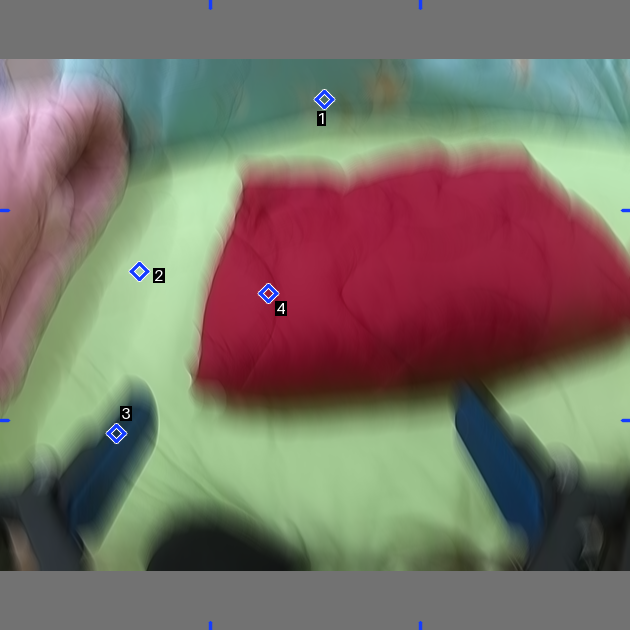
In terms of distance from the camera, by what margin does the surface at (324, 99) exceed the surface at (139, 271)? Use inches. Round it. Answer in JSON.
{"answer_in": 4}

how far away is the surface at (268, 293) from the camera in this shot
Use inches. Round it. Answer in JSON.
{"answer_in": 13}

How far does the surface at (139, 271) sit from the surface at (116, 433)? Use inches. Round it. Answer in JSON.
{"answer_in": 19}

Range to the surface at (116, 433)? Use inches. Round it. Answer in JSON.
{"answer_in": 3}

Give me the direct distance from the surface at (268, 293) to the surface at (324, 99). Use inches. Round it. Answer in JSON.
{"answer_in": 19}

